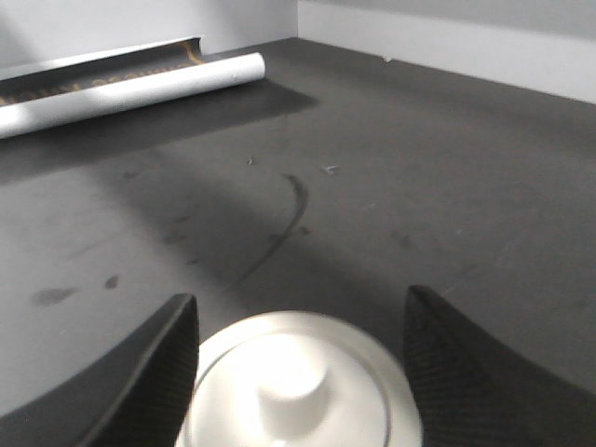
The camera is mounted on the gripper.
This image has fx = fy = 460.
the spot at pixel (45, 200) further than 40 in from cam
Yes or no? Answer: No.
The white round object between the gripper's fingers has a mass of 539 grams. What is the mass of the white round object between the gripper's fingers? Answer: 539 grams
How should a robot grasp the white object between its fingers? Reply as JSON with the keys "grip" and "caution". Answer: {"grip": "close the fingers evenly on opposite sides of the round body", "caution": "squeeze gently so it does not slip or get crushed"}
What is the depth value of the spot at pixel (321, 107)? Answer: 24.2 in.
The spot at pixel (43, 199) or the spot at pixel (454, 433), farther from camera? Answer: The spot at pixel (43, 199), it's more distant.
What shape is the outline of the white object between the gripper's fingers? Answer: Its outline is round, with a small raised knob in the middle.
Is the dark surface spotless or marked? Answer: Marked with spots and streaks
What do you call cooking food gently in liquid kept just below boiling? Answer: Simmering
Of the two, the curved scratch at (300, 196) and the spot at pixel (352, 239), which is closest to the camera? Answer: Closer: the spot at pixel (352, 239)
